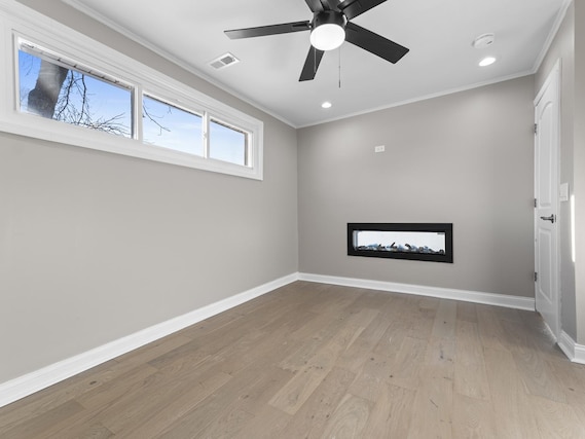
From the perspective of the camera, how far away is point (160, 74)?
94.1 inches

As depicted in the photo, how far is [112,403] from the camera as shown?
4.94 feet

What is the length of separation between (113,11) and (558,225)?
4008 mm

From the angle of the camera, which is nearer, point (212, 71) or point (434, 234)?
point (212, 71)

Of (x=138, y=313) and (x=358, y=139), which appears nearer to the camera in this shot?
(x=138, y=313)

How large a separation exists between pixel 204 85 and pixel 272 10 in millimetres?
1216

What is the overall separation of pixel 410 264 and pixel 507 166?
1627 mm

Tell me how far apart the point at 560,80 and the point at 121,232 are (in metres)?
3.87

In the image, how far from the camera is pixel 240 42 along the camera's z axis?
2299 millimetres

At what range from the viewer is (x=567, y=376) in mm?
1731

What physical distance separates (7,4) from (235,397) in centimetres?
279

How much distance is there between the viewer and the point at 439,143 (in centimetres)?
340

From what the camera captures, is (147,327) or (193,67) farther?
(193,67)

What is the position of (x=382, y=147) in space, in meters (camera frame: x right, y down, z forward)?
(1.32, -1.06, 3.76)

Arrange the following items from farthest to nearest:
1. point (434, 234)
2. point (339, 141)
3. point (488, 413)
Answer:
1. point (339, 141)
2. point (434, 234)
3. point (488, 413)

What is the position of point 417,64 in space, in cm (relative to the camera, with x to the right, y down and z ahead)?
(132, -164, 271)

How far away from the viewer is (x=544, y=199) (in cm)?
258

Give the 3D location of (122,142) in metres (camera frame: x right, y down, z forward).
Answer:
(-1.42, -0.65, 2.10)

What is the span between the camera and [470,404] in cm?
148

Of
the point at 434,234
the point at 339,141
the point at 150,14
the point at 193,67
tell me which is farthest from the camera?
the point at 339,141

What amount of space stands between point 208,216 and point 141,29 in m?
1.77

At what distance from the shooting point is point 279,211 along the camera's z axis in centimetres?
407

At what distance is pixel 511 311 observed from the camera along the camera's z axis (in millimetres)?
2901
